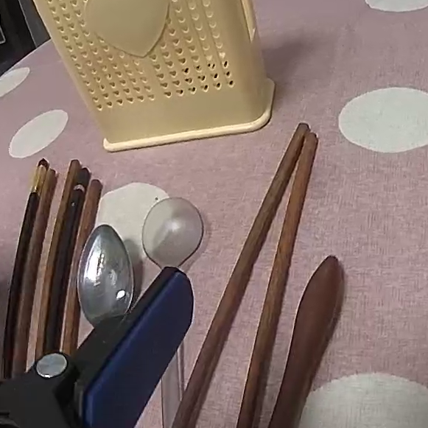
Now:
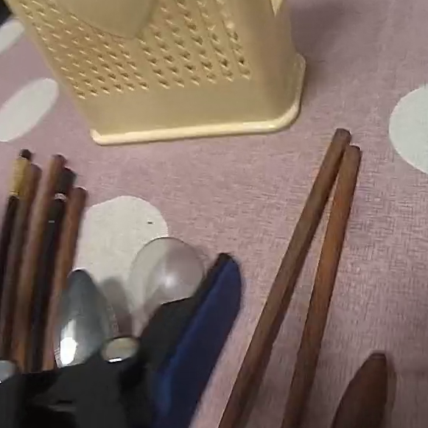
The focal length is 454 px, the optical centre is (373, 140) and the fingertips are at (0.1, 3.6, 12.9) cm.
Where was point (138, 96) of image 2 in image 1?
[146, 106]
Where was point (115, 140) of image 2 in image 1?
[124, 146]
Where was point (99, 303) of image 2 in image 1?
[118, 252]
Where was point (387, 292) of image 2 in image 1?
[339, 224]
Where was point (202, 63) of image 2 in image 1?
[198, 76]
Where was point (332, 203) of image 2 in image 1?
[296, 171]
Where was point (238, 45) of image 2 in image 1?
[225, 61]
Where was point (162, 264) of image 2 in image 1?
[169, 215]
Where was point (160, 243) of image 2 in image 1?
[167, 206]
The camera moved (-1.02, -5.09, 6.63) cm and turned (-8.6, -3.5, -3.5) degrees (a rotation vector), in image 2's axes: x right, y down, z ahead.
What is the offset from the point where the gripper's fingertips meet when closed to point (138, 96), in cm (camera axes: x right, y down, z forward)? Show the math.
In image 1: (146, 106)
Lens distortion: significant, but it mostly cancels in the depth
With the camera's turn undone = (146, 106) rotated by (8.6, 3.5, 3.5) degrees = (179, 25)
Shift in y = 25 − 96 = -71 px
Pixels from centre = 25 − 140 = -115 px
Depth = (focal length × move down − pixels from centre × move ahead) ÷ shift = (454 × (-5.09) − (-115) × 6.63) ÷ (-71) = (-2310.86 − (-762.45)) ÷ (-71) = -1548.41 ÷ (-71) = 21.8 cm
Right of the camera ≈ -12.5 cm
Down from the camera ≈ -2.3 cm
From the fingertips = (right, down, depth) − fingertips = (-12.5, -2.3, 21.8) − (0.1, 3.6, 12.9) = (-12.6, -5.9, 8.9) cm
Between the fingers? no
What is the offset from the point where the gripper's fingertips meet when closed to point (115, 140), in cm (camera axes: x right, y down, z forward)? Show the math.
In image 1: (124, 146)
Lens distortion: significant, but it mostly cancels in the depth
With the camera's turn undone = (124, 146) rotated by (8.6, 3.5, 3.5) degrees = (158, 64)
Shift in y = 64 − 140 = -76 px
Pixels from centre = 64 − 140 = -76 px
Depth = (focal length × move down − pixels from centre × move ahead) ÷ shift = (454 × (-5.09) − (-76) × 6.63) ÷ (-76) = (-2310.86 − (-503.88)) ÷ (-76) = -1806.98 ÷ (-76) = 23.8 cm
Right of the camera ≈ -15.3 cm
Down from the camera ≈ 0.0 cm
From the fingertips = (right, down, depth) − fingertips = (-15.3, 0.0, 23.8) − (0.1, 3.6, 12.9) = (-15.4, -3.6, 10.9) cm
Between the fingers? no
